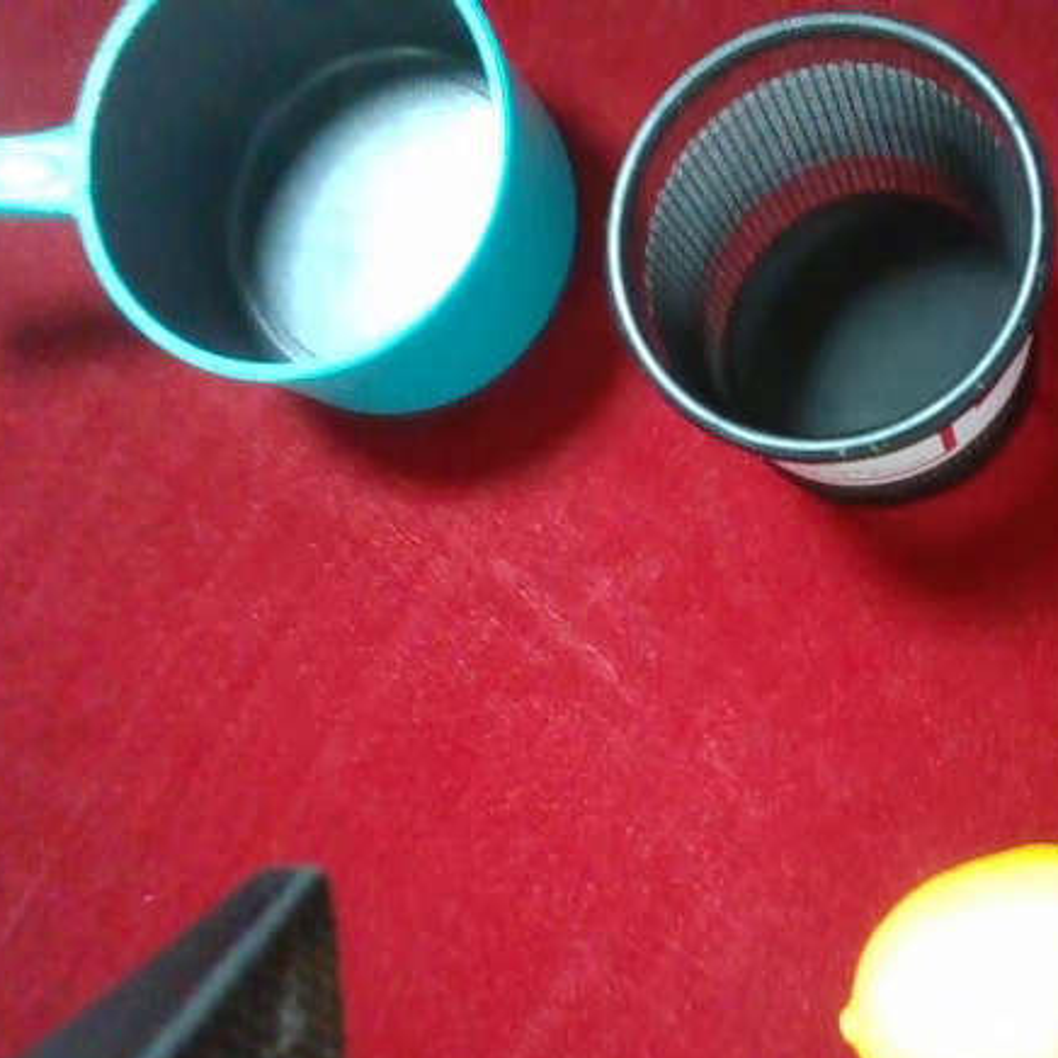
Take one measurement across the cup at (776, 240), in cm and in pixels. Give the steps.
True span ≈ 8.7 cm
Opposite edges: (609, 208), (1045, 293)
Apparent span = √((1045 − 609)² + (293 − 208)²) = 444 px
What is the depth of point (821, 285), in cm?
37.6
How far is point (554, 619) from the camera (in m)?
0.389
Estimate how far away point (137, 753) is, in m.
0.408
